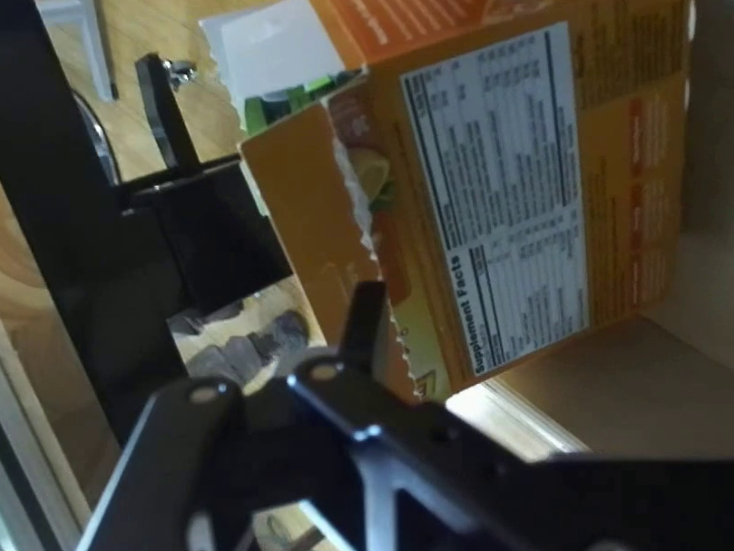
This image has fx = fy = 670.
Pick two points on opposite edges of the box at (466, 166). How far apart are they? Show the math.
True size ≈ 13.3 cm
Opposite edges: (274, 225), (684, 100)
Apparent size = √((684 − 274)² + (225 − 100)²) = 429 px
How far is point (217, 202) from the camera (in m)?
0.492
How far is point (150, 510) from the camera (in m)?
0.084
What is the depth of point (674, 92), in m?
0.209
